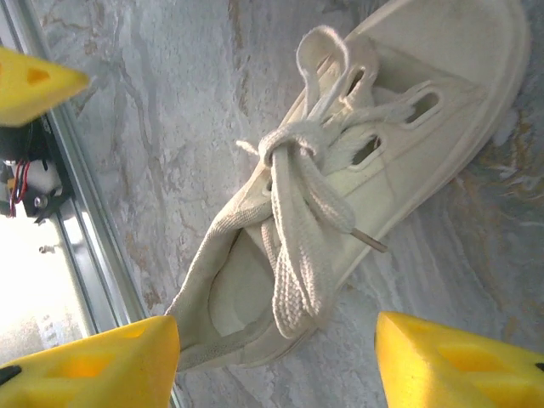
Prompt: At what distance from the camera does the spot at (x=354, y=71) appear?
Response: 6.7 inches

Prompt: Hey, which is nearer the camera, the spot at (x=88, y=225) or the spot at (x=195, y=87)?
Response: the spot at (x=195, y=87)

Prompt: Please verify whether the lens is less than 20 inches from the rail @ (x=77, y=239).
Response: yes

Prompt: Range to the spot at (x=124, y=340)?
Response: 3.0 inches

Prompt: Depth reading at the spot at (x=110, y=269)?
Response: 12.3 inches

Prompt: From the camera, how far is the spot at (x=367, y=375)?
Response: 8.0 inches

